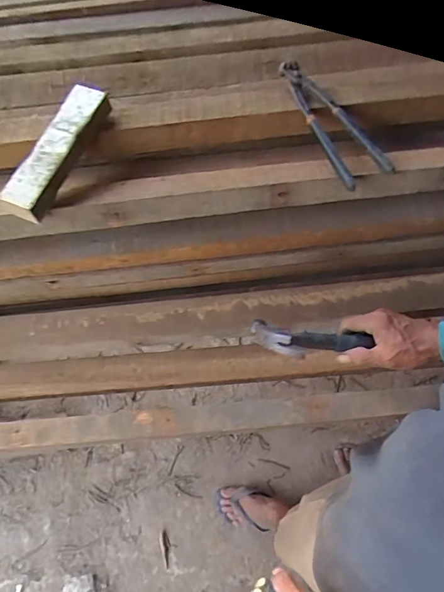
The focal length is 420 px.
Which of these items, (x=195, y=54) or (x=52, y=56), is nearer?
(x=195, y=54)

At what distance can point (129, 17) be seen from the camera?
88.0 cm

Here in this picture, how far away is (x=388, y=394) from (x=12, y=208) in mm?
573

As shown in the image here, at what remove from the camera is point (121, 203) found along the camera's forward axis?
0.559m

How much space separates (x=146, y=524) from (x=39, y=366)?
0.830m

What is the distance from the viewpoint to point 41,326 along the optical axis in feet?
2.150

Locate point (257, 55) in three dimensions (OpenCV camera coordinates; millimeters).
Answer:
(61, -414, 720)

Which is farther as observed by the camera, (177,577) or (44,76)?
(177,577)

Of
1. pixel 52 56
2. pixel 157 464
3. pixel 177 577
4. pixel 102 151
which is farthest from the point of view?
pixel 157 464

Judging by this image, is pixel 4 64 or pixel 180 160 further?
pixel 4 64

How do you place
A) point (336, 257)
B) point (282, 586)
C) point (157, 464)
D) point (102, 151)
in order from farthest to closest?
point (157, 464) → point (336, 257) → point (102, 151) → point (282, 586)

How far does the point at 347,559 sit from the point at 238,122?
2.009ft

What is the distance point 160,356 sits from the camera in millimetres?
691

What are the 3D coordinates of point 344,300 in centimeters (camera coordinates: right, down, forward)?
(19.2, 0.6, 65.2)

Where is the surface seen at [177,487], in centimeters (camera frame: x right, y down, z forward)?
(-14.0, 60.6, 131.9)

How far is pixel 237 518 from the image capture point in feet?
4.136

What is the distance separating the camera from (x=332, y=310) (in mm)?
650

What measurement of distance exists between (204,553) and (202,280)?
0.954 metres

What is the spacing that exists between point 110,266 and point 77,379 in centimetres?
20.6

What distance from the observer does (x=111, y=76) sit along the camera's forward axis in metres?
0.734

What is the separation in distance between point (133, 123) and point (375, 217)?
37.7cm

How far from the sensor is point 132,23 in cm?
87.3

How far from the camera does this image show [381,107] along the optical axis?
1.952 ft
